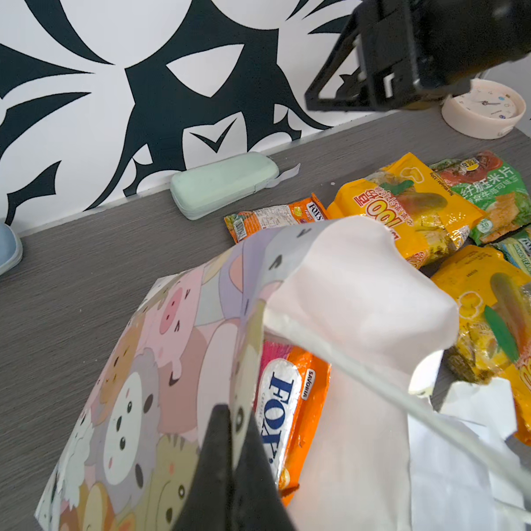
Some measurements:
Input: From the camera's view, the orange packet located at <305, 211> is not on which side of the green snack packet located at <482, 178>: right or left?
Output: Right.
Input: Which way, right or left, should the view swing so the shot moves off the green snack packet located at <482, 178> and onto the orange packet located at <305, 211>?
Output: Left.
